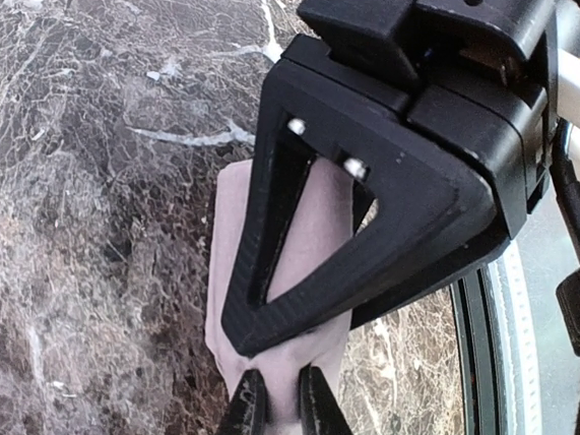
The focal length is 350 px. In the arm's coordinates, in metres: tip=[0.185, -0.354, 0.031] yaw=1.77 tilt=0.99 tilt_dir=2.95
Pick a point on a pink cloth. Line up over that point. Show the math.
Pink cloth: pixel (320, 227)
Spot straight below the gripper: (283, 382)
Error right in the picture: about -0.007 m (as if seen from straight overhead; perspective puts the point's pixel right of the landing spot)
Error up in the picture: about 0.037 m
Picture right, in the arm's axes = (cos(yaw), sin(yaw)) = (cos(1.77), sin(1.77)) = (-0.198, 0.980)
Picture up, in the arm's axes = (-sin(yaw), cos(yaw)) = (-0.980, -0.198)
Move = error right * picture right + error up * picture up = -0.007 * (-0.198, 0.980) + 0.037 * (-0.980, -0.198) = (-0.035, -0.014) m
Goal = tip + move = (0.185, -0.354) + (-0.035, -0.014) = (0.150, -0.368) m
Length of the move = sqrt((-0.035)^2 + (-0.014)^2) = 0.038 m
Lined up before moving (within 0.02 m)? 0.038 >= 0.02, so no
